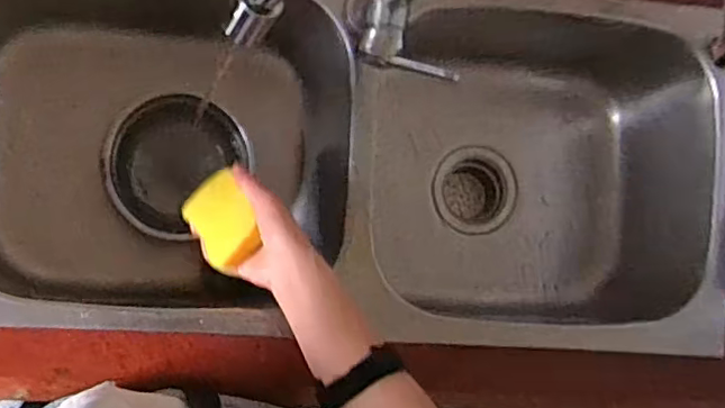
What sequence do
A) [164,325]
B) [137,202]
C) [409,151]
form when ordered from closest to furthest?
[164,325] → [137,202] → [409,151]

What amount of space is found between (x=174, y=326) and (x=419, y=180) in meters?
0.392

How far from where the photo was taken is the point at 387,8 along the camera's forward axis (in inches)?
24.46

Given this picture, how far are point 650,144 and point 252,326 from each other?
1.725 feet

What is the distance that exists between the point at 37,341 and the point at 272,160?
35.1cm

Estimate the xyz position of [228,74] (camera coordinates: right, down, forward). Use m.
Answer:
(-0.163, -0.153, 0.797)

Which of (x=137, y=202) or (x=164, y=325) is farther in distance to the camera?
(x=137, y=202)

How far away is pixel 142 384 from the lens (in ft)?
1.934

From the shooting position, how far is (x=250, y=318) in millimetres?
631

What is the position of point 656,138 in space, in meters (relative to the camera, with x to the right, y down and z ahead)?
(0.327, -0.069, 0.857)

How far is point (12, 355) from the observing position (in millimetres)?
551

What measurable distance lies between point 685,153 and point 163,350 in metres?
0.609

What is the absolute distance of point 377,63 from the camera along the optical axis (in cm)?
62.0

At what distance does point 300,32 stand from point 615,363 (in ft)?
1.722

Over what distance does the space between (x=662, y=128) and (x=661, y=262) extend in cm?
15.3

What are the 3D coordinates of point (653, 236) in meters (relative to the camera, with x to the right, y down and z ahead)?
(0.324, 0.043, 0.843)

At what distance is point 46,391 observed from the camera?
0.560 m

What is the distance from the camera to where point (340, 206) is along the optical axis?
68.0 centimetres

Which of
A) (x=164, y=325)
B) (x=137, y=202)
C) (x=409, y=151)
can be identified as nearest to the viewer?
(x=164, y=325)

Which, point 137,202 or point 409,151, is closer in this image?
point 137,202

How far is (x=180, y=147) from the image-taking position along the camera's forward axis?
2.448ft

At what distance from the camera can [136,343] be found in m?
0.586
